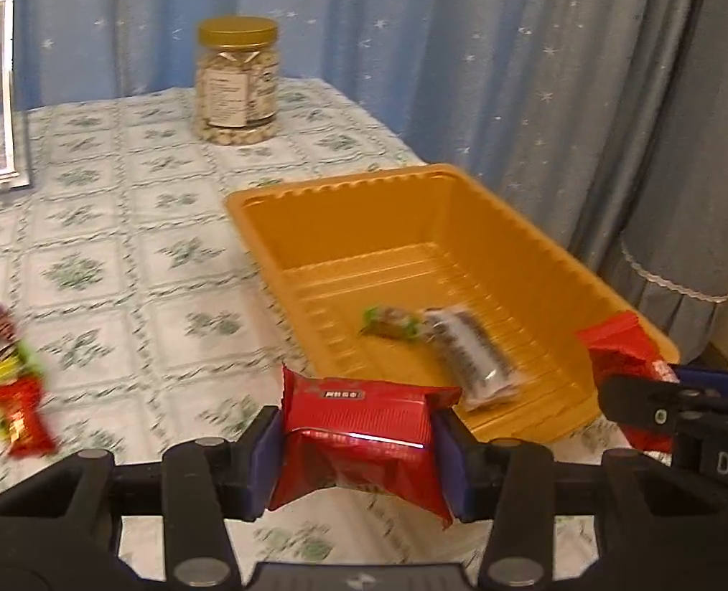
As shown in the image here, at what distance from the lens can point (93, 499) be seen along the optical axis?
2.97 inches

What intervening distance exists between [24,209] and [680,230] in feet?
4.226

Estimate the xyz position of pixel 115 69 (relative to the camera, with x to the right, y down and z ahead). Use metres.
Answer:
(-0.373, -0.339, 0.693)

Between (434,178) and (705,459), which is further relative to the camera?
(434,178)

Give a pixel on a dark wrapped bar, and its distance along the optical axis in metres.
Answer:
(471, 353), 0.338 metres

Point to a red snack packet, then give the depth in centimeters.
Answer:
(364, 434), 13.3 centimeters

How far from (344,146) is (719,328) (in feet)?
4.632

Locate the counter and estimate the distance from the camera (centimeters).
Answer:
[143, 280], 38.9 centimeters

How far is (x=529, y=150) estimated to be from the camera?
127.1cm

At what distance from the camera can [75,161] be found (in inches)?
20.71

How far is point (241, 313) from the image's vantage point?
1.234 feet

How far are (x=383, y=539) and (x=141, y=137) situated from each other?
535mm

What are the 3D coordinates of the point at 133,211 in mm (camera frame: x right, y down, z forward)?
(-211, -77, 457)

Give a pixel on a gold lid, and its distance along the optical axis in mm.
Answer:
(238, 32), 520 mm

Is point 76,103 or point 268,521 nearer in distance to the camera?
point 268,521

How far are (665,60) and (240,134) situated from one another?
1047 mm

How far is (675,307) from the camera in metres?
1.230

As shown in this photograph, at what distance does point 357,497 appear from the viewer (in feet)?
0.898

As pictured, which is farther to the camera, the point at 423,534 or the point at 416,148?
the point at 416,148

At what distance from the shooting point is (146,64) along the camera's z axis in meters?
0.720

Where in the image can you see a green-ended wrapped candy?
(390, 324)

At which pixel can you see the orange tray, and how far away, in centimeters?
(522, 235), 39.6 centimeters

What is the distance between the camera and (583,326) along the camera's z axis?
35.1cm
